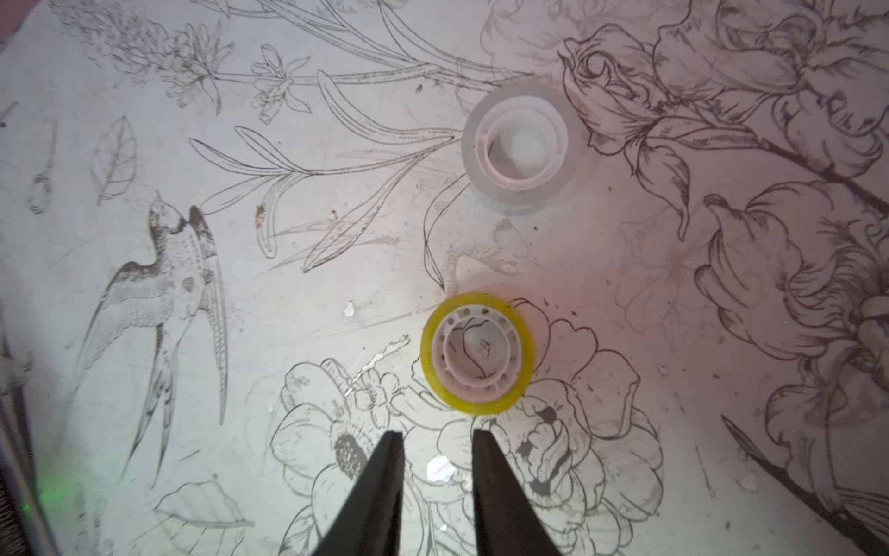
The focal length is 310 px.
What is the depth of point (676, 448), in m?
0.124
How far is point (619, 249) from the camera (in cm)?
13.1
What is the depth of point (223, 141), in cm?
16.9
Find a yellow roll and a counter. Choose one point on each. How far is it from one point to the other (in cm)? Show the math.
Yellow roll: at (476, 406), depth ≈ 12.2 cm
Counter: at (144, 385), depth ≈ 17.1 cm
Difference across the image ≈ 17.6 cm
Depth difference = 17.1 − 12.2 = 4.9 cm
Straight-line distance = √(difference across the image² + depth difference²) = √(17.6² + 4.9²) = 18.3 cm
